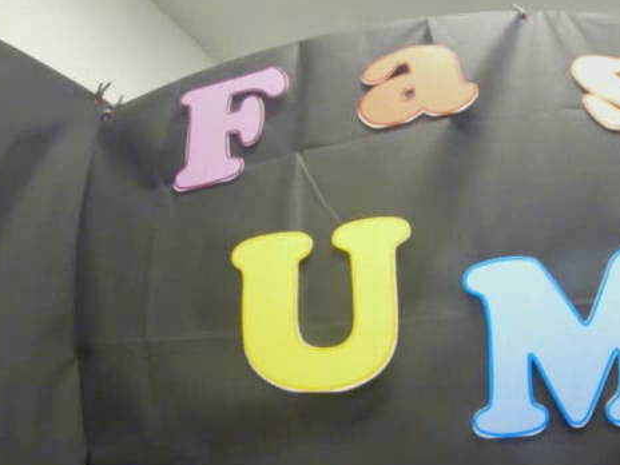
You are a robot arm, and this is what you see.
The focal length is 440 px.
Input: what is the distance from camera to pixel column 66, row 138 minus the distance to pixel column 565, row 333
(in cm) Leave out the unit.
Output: 57.7
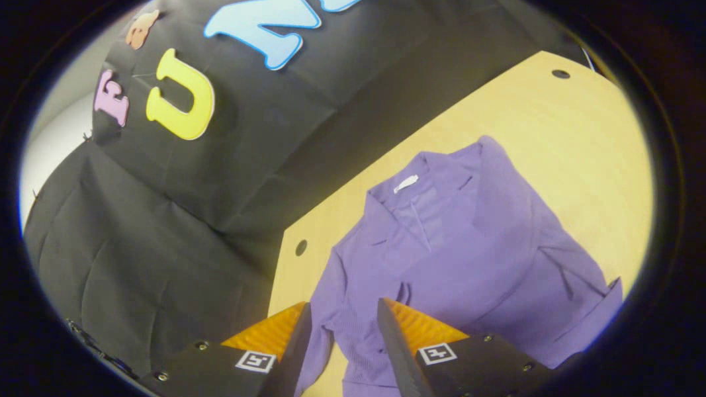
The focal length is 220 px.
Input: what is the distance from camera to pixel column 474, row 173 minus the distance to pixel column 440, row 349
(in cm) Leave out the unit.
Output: 22.6
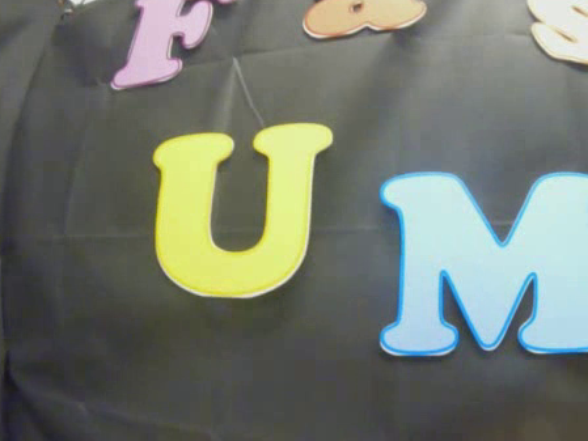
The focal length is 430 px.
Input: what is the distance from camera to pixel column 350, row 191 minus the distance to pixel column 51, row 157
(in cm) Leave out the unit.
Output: -23.4
